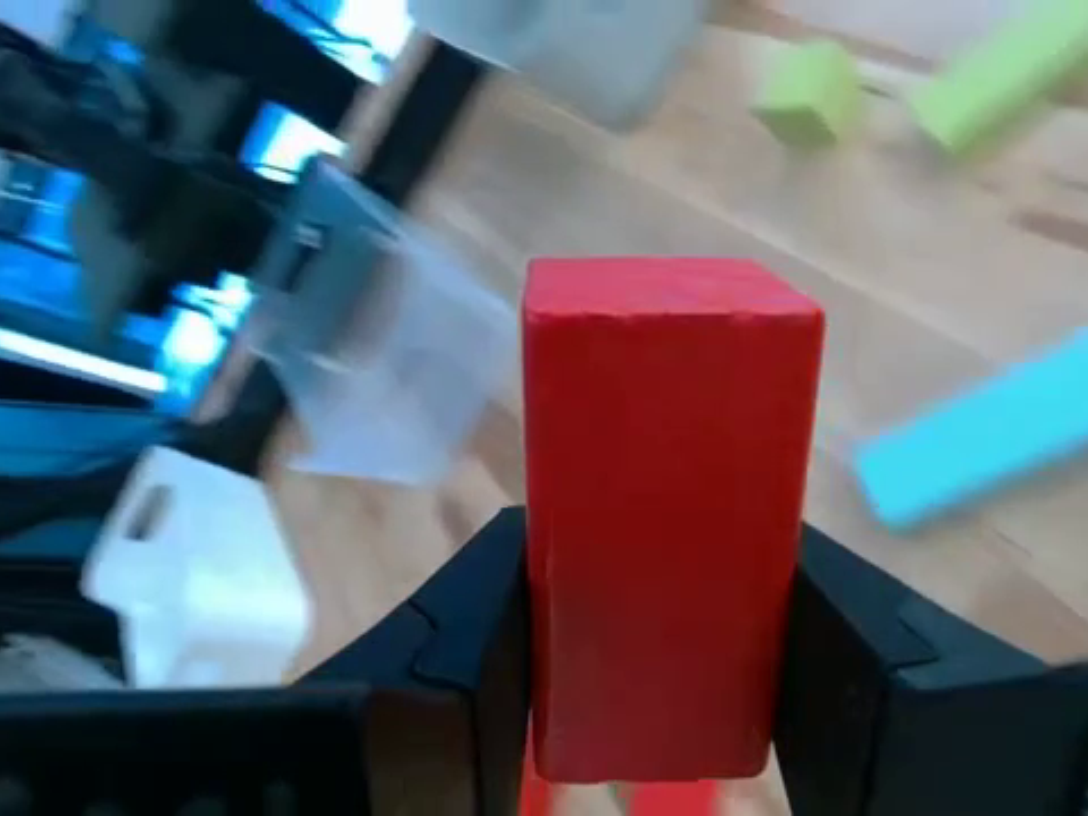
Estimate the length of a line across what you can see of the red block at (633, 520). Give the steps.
True size ≈ 2.9 cm
Edges: (531, 520), (798, 520)
Apparent size = 798 - 531 = 267 px
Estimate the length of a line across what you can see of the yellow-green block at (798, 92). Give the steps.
True size ≈ 4.2 cm
Edges: (762, 92), (860, 92)
Apparent size = 860 - 762 = 98 px
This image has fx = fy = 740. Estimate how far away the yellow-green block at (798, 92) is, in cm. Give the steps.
Depth = focal length * true size / apparent size = 740 * 4.2 / 98 = 31.7 cm
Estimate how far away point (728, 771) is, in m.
0.090
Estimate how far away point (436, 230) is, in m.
0.527
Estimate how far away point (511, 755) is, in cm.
8.5
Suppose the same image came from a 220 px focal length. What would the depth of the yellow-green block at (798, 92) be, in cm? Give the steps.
Depth = focal length * true size / apparent size = 220 * 4.2 / 98 = 9.4 cm
